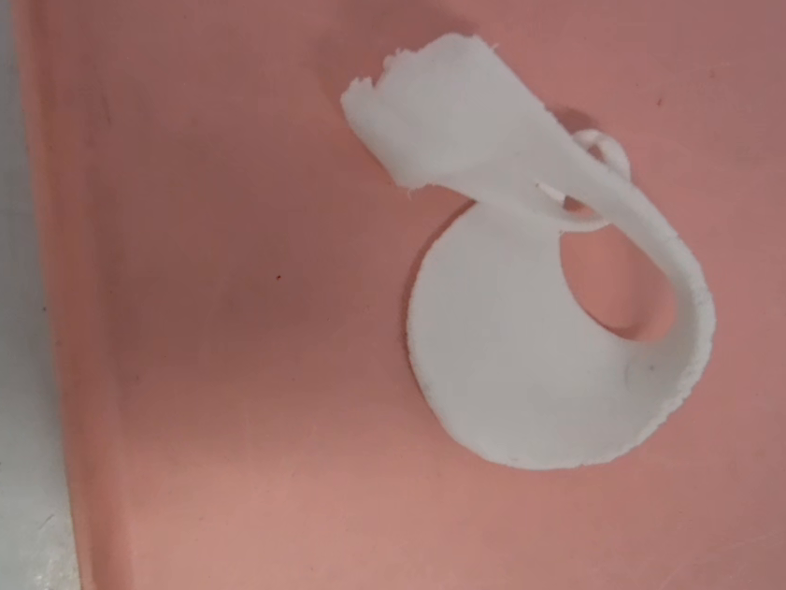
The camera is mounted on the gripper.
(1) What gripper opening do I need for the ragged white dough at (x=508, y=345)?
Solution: 59 millimeters.
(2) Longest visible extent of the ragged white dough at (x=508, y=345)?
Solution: 108 millimeters.
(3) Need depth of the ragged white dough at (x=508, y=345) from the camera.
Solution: 157 millimeters.
